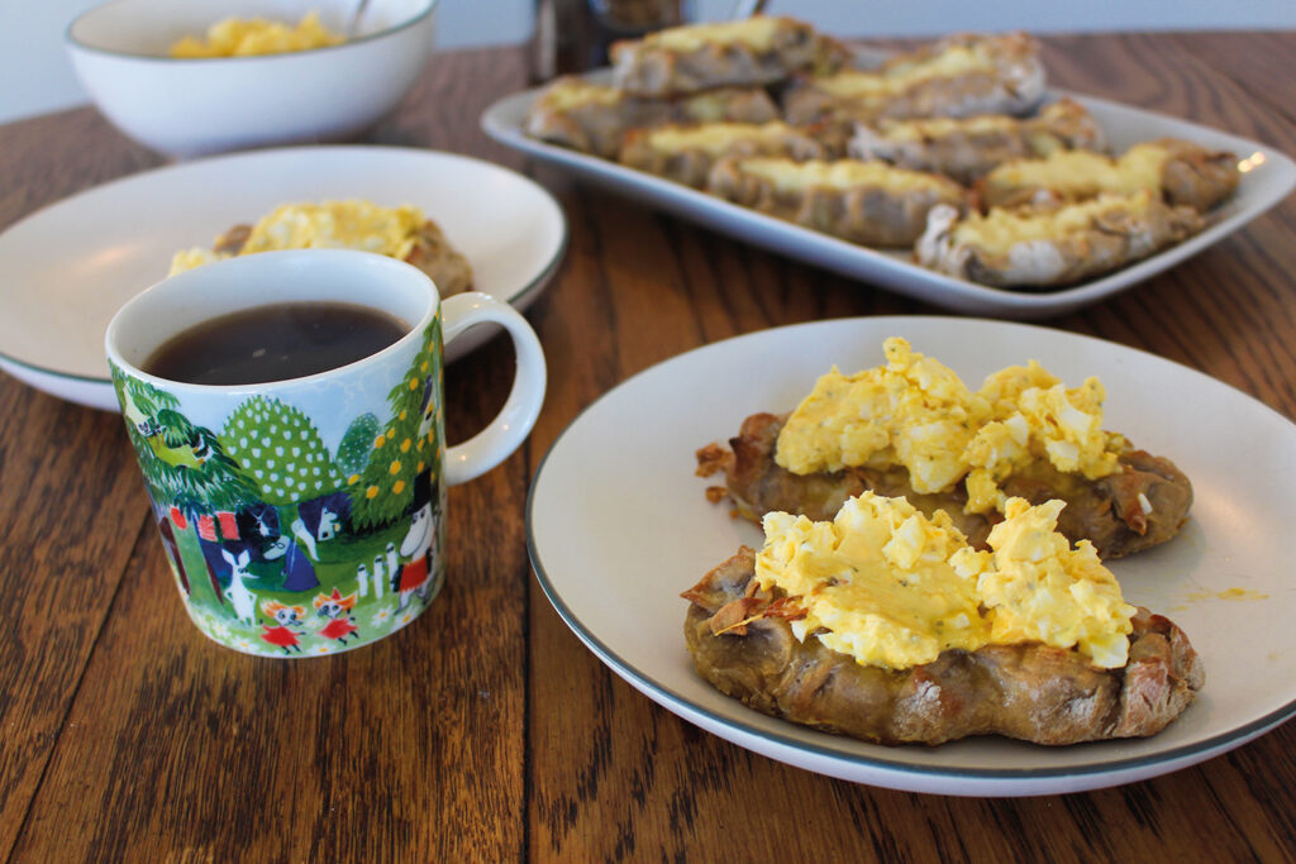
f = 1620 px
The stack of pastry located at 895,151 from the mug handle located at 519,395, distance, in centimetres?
27.6 centimetres
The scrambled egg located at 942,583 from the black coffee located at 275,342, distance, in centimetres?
17.9 centimetres
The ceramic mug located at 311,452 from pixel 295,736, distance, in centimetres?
7.1 centimetres
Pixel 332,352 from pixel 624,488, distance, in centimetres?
9.0 centimetres
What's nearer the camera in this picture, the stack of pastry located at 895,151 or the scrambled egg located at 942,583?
the scrambled egg
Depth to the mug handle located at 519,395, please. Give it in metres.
0.439 metres
